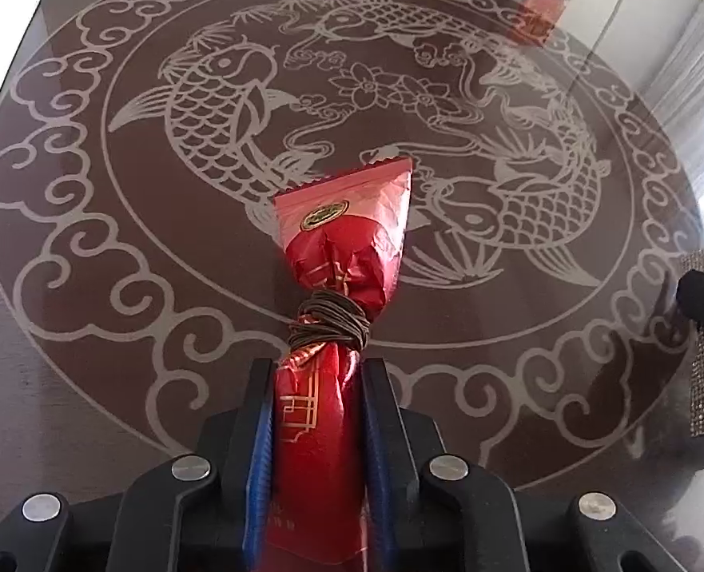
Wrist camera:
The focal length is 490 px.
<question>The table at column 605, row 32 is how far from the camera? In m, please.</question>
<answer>0.312 meters</answer>
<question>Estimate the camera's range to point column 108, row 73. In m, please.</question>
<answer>0.187 meters</answer>
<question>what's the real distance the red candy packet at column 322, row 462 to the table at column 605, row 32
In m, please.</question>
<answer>0.378 meters</answer>
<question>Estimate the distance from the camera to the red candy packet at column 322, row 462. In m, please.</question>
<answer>0.094 meters</answer>
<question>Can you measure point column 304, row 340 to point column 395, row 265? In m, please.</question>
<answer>0.031 meters</answer>
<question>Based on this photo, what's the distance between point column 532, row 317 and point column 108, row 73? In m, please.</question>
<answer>0.204 meters</answer>
